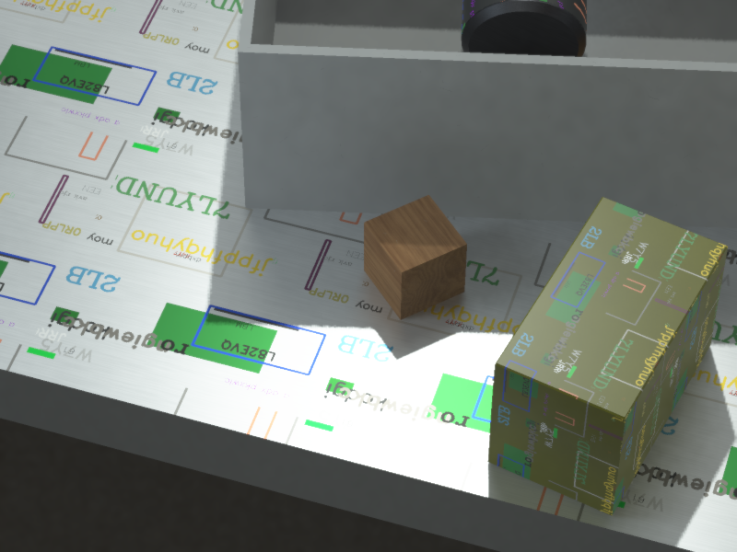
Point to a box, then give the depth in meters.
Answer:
(604, 354), 1.214 meters

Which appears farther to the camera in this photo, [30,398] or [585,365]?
[585,365]

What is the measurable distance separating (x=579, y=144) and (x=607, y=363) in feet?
0.528

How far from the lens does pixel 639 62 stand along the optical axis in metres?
1.285

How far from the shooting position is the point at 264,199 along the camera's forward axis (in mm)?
1374

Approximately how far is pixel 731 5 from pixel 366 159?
0.878ft

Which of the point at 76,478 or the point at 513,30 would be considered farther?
the point at 513,30

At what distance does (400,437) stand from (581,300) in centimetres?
12.1

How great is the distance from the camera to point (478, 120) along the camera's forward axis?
131.7cm

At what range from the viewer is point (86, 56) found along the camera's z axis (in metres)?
1.453

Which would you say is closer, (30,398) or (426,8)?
(30,398)

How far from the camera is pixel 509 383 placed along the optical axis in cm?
121.6

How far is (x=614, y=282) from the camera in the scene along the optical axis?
4.077ft

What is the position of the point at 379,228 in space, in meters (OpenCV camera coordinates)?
(0.005, -0.025, 1.320)

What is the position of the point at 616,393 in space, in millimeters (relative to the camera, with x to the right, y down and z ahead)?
(117, 55, 1200)

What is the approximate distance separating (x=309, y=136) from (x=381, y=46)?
0.459ft

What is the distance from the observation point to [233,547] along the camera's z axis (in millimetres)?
905

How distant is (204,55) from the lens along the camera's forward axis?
1.454 metres
